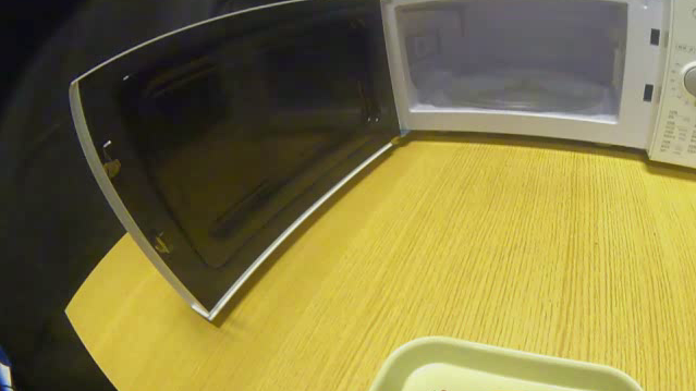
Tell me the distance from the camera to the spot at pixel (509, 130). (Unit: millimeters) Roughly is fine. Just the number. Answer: 366
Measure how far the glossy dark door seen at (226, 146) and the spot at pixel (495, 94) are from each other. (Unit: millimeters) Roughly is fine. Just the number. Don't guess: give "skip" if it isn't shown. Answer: 287
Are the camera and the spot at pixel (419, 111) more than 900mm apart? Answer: No
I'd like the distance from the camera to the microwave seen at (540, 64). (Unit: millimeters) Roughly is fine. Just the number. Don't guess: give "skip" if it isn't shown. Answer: 324
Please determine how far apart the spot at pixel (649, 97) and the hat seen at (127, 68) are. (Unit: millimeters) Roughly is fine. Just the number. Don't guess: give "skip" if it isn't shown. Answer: skip
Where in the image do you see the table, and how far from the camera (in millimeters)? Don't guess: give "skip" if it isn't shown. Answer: (552, 243), 226mm
